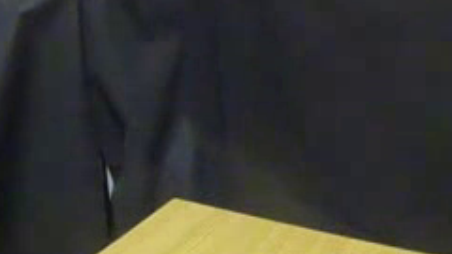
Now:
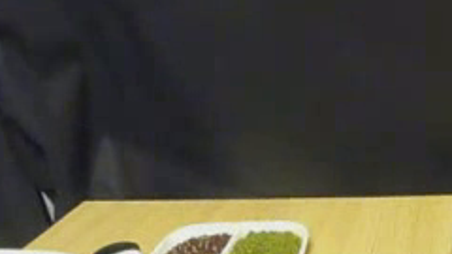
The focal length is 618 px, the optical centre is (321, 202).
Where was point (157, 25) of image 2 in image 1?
[302, 21]
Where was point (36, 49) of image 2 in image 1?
[144, 8]
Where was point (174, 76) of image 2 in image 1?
[303, 81]
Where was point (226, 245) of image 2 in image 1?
out of view
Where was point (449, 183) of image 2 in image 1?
out of view
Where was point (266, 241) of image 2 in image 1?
out of view
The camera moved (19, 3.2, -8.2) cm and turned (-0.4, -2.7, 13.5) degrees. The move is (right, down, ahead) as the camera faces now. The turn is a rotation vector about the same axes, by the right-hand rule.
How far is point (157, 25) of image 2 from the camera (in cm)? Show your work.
Same point in image 1: (302, 21)
Lens distortion: too large to triangulate
Depth ≈ 85.1 cm
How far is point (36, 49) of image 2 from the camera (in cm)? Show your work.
Same point in image 1: (144, 8)
Lens distortion: too large to triangulate
Depth ≈ 92.5 cm
